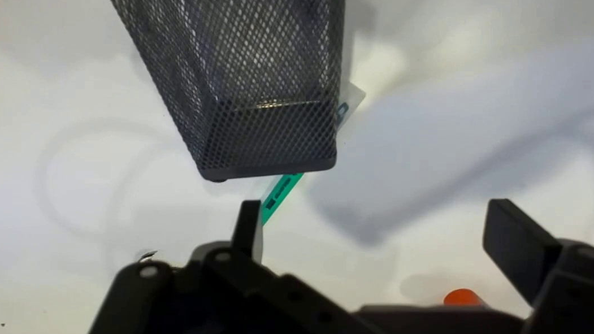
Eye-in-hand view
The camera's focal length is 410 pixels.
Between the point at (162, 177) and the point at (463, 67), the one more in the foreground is the point at (463, 67).
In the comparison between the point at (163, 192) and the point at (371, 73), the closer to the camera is the point at (371, 73).
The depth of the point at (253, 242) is 5.1 inches.
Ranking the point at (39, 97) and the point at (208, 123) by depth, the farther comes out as the point at (39, 97).
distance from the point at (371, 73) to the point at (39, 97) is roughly 8.1 inches
